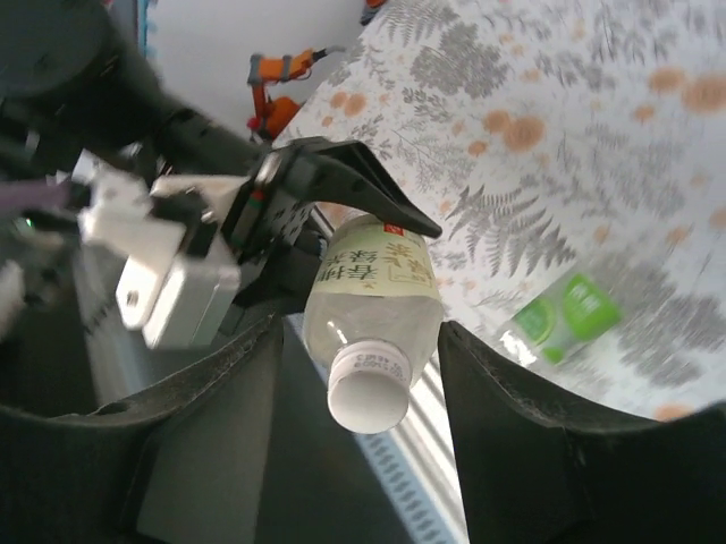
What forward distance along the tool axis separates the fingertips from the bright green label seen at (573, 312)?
14.0 cm.
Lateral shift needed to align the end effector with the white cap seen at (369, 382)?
Right 0.3 cm.
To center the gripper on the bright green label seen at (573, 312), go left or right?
Right.
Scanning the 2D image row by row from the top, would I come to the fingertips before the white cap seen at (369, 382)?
Yes.
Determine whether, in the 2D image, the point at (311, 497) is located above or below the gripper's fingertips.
Below.
